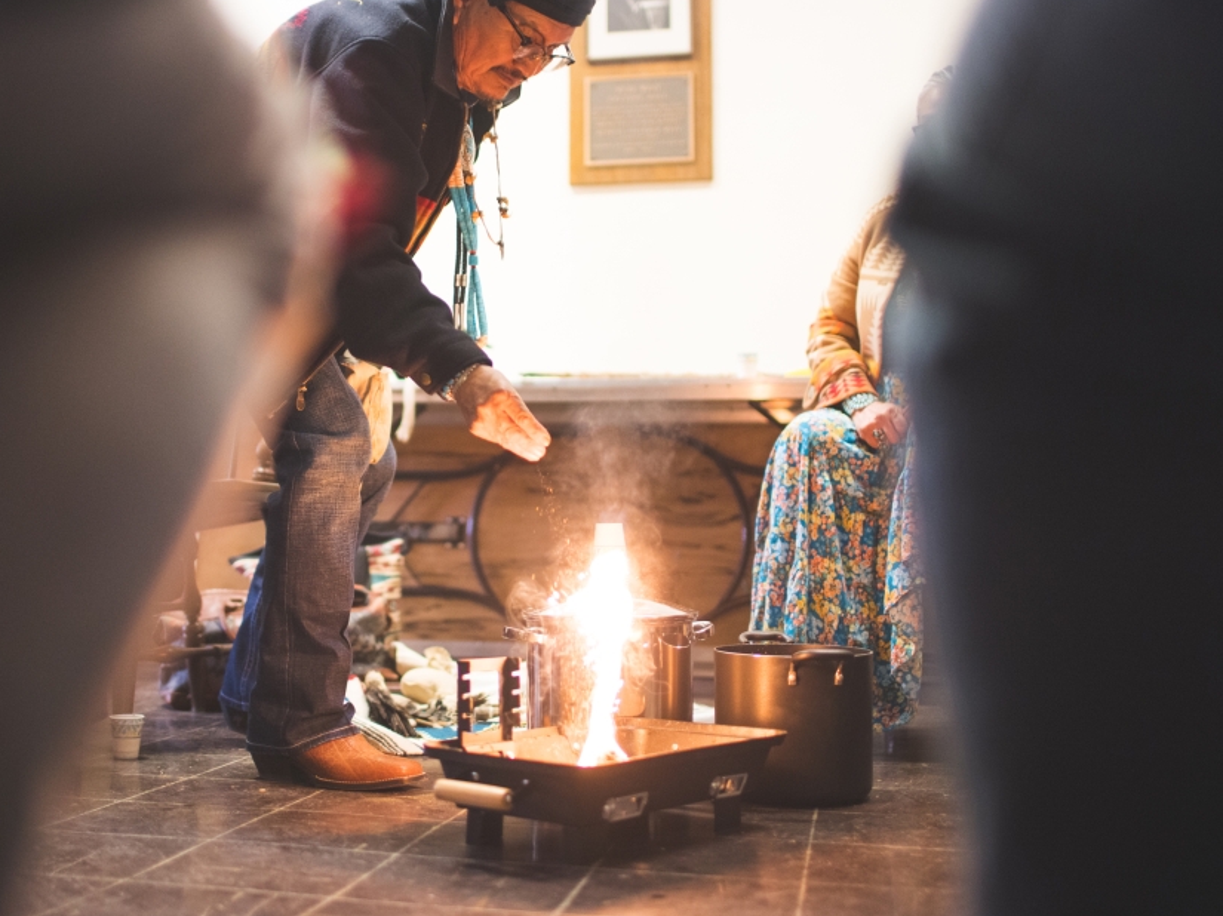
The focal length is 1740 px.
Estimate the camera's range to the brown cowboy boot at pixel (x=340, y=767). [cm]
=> 270.8 centimetres
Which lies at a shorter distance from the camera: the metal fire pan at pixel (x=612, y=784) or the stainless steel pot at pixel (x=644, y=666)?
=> the metal fire pan
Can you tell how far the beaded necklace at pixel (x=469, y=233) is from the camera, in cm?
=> 299.2 centimetres
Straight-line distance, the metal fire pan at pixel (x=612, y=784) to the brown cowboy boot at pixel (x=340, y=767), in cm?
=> 62.9 centimetres
